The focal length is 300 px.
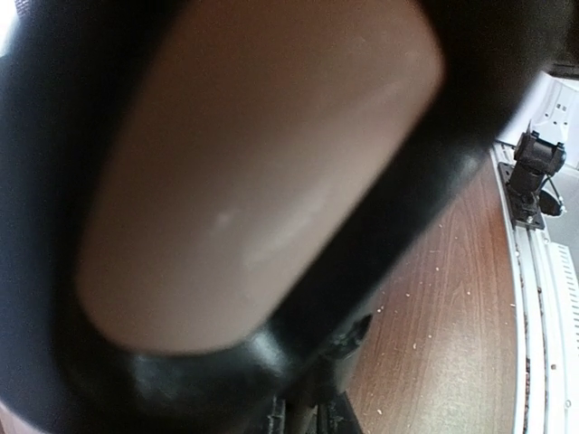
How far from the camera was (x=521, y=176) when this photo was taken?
444 millimetres

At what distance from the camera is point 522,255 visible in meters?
0.384

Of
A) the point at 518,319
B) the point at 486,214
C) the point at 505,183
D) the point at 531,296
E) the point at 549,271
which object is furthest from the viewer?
the point at 505,183

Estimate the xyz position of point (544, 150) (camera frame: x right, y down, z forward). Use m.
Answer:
(0.404, -0.124, 0.376)

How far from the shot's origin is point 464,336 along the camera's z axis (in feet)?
1.009

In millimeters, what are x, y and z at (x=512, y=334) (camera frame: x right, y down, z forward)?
(267, 135, 298)

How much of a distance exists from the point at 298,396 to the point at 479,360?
0.314 metres

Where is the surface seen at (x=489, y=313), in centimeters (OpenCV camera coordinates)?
(24.4, 11.0, 32.4)

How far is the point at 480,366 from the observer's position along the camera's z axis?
0.278 m

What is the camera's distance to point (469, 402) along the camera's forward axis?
25.0 centimetres

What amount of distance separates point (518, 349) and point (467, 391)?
0.309 ft

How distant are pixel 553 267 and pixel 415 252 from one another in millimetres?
241

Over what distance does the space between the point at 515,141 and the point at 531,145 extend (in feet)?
0.909

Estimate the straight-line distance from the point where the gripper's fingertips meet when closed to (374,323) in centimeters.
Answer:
26.2

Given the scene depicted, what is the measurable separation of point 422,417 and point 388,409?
1.45 inches

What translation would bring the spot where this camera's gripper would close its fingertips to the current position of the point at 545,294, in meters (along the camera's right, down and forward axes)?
(0.354, 0.044, 0.235)

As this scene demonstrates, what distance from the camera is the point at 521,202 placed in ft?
1.472

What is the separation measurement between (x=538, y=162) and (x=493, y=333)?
30.5 centimetres

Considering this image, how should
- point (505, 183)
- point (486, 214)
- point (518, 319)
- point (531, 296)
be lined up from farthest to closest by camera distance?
point (505, 183) → point (486, 214) → point (531, 296) → point (518, 319)

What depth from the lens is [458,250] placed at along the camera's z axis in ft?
1.314

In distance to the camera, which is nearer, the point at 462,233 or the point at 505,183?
the point at 462,233

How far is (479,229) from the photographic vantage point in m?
0.429

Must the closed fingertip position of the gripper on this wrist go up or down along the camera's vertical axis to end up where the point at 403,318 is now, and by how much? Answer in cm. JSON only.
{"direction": "down", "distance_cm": 5.6}

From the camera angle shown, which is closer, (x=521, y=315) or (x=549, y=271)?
(x=521, y=315)

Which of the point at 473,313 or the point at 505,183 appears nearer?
the point at 473,313

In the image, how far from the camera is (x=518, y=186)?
18.05 inches
